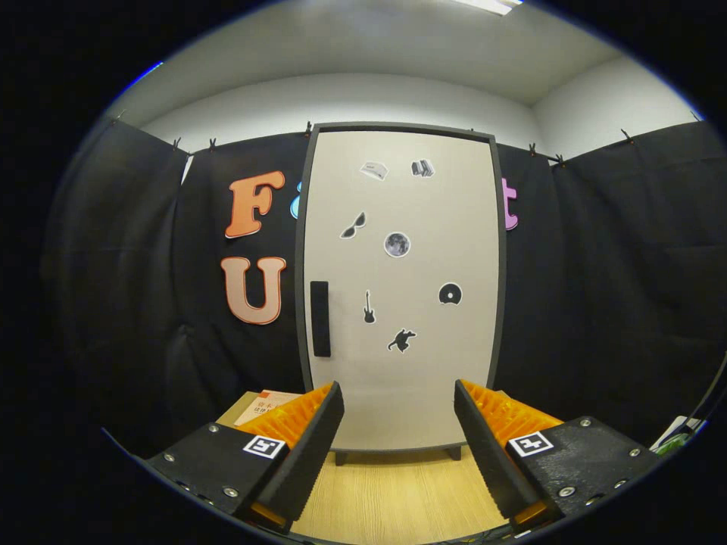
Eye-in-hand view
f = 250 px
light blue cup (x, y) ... not in the image
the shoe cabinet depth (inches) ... 16.4
